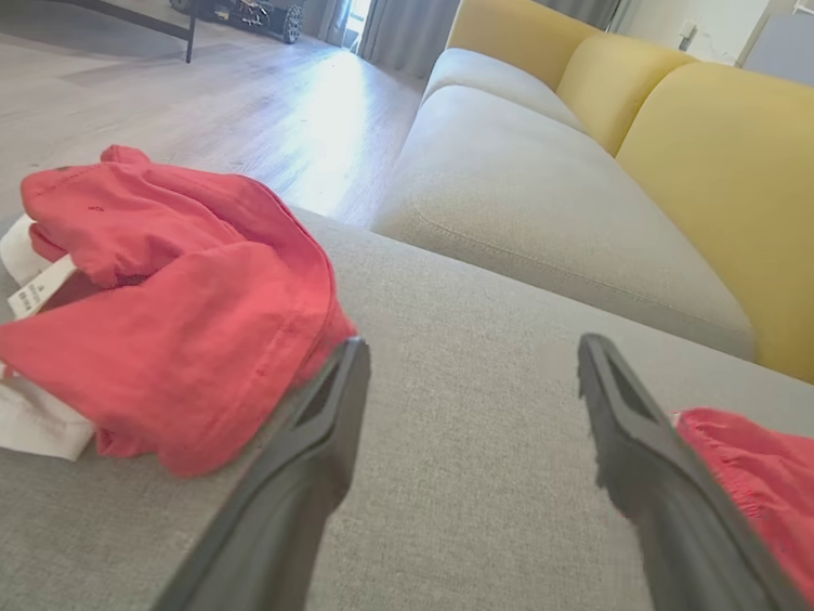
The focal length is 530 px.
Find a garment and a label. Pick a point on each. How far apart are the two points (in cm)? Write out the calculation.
Garment: at (202, 323), depth ≈ 21.8 cm
Label: at (29, 298), depth ≈ 21.3 cm
Gap in the image plane ≈ 7.2 cm
Depth gap = 21.8 - 21.3 = 0.5 cm
Distance = √(gap in the image plane² + depth gap²) = √(7.2² + 0.5²) = 7.2 cm
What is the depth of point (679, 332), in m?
0.722
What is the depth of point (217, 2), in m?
2.803
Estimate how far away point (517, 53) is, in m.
2.722
